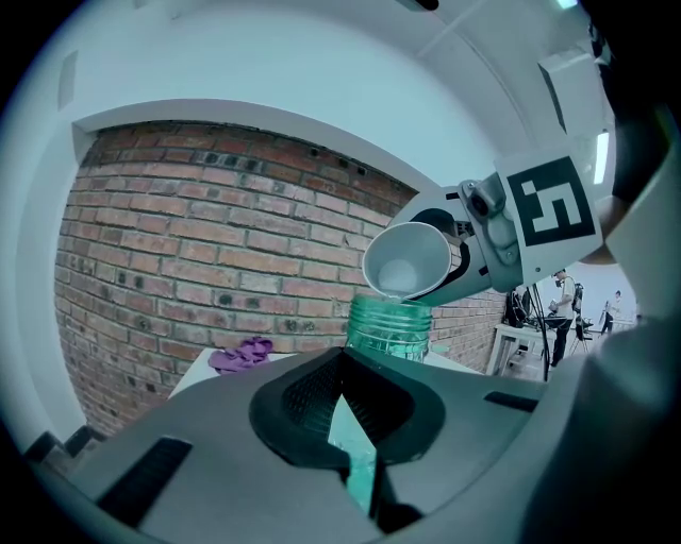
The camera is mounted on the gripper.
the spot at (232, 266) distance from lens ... 0.397 m
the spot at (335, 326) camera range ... 0.511 m
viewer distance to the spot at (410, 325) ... 0.096 m
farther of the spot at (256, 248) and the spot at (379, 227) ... the spot at (379, 227)
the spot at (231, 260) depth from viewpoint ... 0.396 m
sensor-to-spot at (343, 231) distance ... 0.527 m
